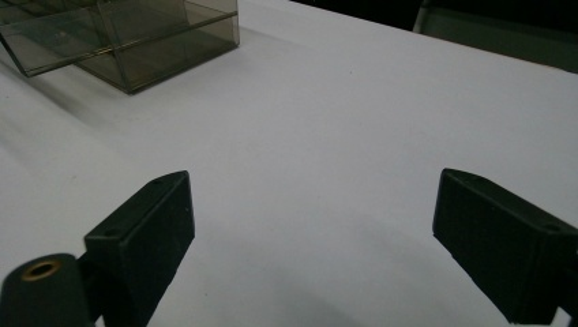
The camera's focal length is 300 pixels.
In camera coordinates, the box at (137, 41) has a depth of 22 centimetres.
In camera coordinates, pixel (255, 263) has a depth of 14 centimetres.
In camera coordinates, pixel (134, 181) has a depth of 17 centimetres.
